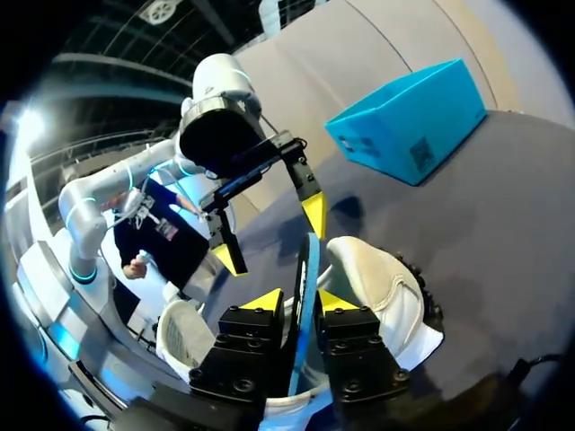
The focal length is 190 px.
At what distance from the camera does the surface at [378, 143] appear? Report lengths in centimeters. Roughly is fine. I'd say 29 centimeters.
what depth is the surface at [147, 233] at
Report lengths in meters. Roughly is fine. It's roughly 0.75 meters from the lens.
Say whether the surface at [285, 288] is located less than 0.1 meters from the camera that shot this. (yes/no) no
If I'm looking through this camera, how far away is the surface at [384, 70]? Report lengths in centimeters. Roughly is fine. Around 119 centimeters.
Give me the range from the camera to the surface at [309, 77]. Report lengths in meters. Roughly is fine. Estimated at 1.35 meters.
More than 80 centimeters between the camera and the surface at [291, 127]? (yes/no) yes
